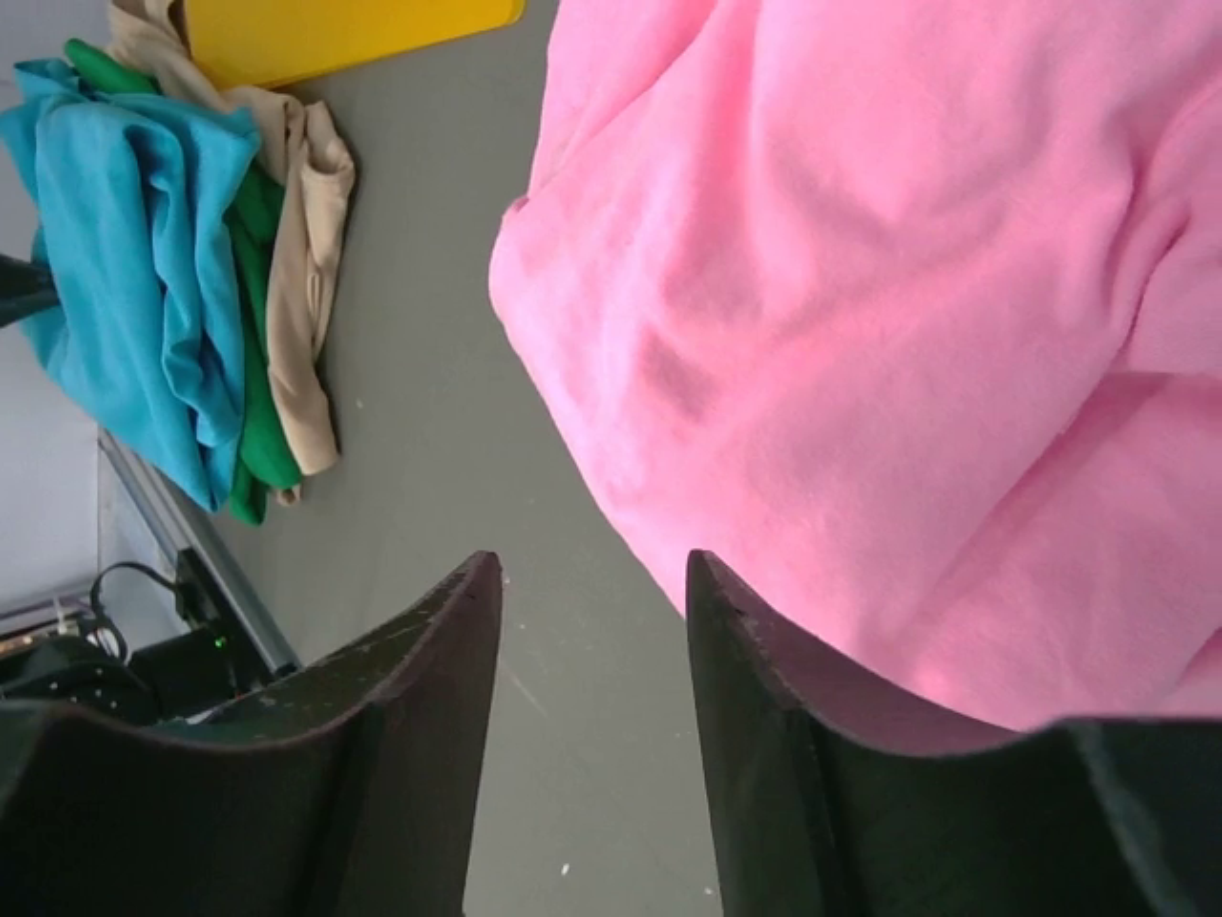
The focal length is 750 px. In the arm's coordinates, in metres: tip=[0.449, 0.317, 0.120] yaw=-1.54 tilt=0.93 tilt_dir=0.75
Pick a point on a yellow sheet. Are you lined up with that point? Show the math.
Yellow sheet: pixel (264, 42)
Spot straight below the gripper: (714, 518)
Offset right in the image ≈ -0.292 m
Offset up in the image ≈ 0.171 m
Image right, in the arm's axes = (cos(yaw), sin(yaw)) = (cos(-1.54), sin(-1.54)) = (0.031, -1.000)
Image up, in the arm's axes = (-sin(yaw), cos(yaw)) = (1.000, 0.031)
Move = offset right × image right + offset up × image up = -0.292 × (0.031, -1.000) + 0.171 × (1.000, 0.031) = (0.162, 0.297) m
Goal = tip + move = (0.449, 0.317) + (0.162, 0.297) = (0.611, 0.614) m
Length of the move = √(0.162² + 0.297²) = 0.338 m
Lined up (within 0.02 m)? 0.338 ≥ 0.02, so no
